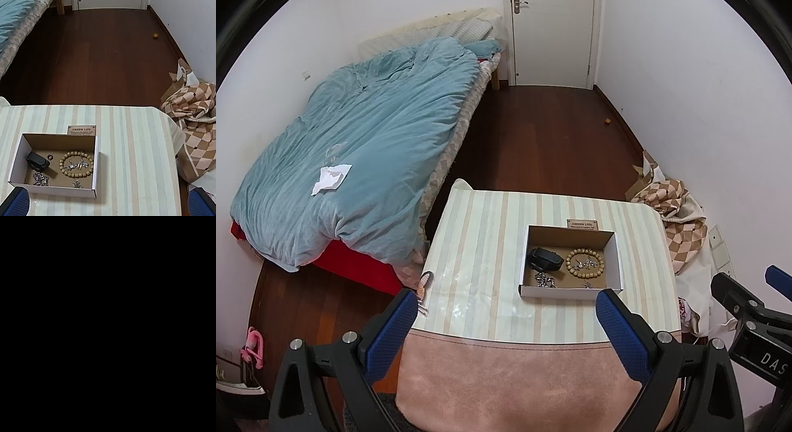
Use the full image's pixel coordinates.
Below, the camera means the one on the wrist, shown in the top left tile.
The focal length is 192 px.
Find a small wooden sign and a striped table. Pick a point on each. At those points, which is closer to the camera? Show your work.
Small wooden sign: at (81, 129), depth ≈ 50.0 cm
Striped table: at (134, 171), depth ≈ 43.7 cm
Depths: 43.7 < 50.0
Closer: striped table
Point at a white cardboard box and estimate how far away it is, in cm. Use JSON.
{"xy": [54, 190], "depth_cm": 36.7}
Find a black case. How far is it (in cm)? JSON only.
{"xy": [38, 162], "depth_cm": 38.8}
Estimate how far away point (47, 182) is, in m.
0.42
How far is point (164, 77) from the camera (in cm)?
129.4
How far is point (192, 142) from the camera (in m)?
0.78
